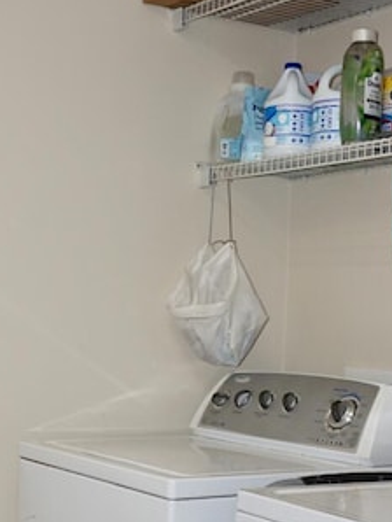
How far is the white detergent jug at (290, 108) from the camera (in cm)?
255.5
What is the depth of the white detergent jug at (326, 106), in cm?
251.4
